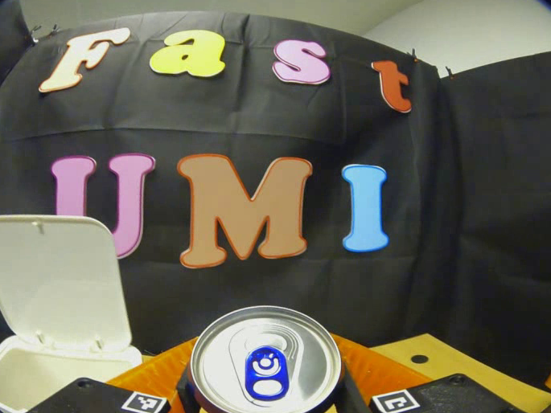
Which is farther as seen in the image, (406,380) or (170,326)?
(170,326)

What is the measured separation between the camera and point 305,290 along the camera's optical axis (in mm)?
673

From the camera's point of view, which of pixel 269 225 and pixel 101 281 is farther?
pixel 269 225

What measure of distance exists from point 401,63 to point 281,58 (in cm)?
51.7

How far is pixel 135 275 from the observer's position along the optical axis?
0.563 m

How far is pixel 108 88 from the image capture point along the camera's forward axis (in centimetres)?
55.6

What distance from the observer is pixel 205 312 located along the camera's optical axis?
611mm

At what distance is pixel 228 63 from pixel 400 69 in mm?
659

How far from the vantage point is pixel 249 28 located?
693mm

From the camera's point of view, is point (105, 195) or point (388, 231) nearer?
point (105, 195)

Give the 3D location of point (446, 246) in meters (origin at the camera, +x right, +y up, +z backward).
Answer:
(0.581, -0.145, -0.712)

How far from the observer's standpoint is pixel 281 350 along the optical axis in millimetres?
95

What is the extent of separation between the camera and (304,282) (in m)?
0.673

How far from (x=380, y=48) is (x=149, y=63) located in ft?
2.828

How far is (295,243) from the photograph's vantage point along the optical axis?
2.178ft

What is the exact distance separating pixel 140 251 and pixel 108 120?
41.8cm

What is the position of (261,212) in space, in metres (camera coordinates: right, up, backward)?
(-0.035, -0.017, -0.642)

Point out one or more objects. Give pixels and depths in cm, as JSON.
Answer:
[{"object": "pop can", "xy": [264, 365], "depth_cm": 8.7}]
